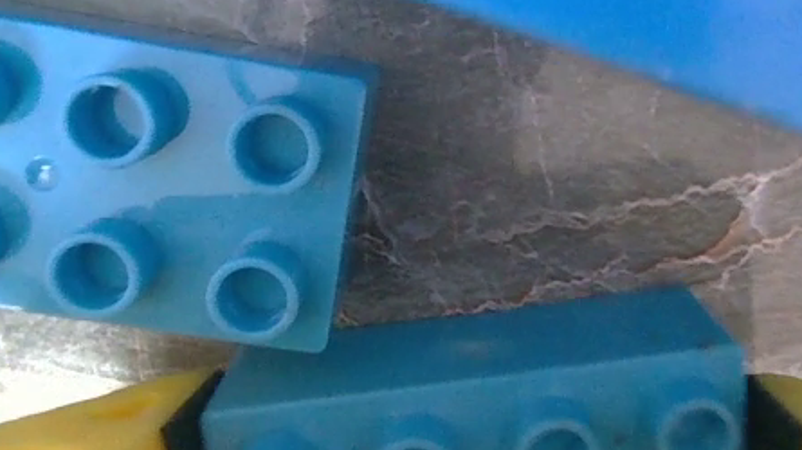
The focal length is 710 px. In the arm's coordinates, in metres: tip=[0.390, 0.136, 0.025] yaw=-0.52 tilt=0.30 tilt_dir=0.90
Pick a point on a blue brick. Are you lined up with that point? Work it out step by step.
Blue brick: at (559, 440)
Going straight down, the gripper lands at: (484, 406)
Error right in the picture: about 0.008 m
Error up in the picture: about 0.002 m
Picture right, in the arm's axes = (cos(yaw), sin(yaw)) = (cos(-0.52), sin(-0.52)) = (0.868, -0.497)
Picture up, in the arm's axes = (-sin(yaw), cos(yaw)) = (0.497, 0.868)
Move = error right * picture right + error up * picture up = 0.008 * (0.868, -0.497) + 0.002 * (0.497, 0.868) = (0.008, -0.002) m
Target = tip + move = (0.390, 0.136) + (0.008, -0.002) = (0.398, 0.134) m
Distance to move = sqrt(0.008^2 + (-0.002)^2) = 0.008 m
Lined up (within 0.02 m)? 0.008 < 0.02, so yes
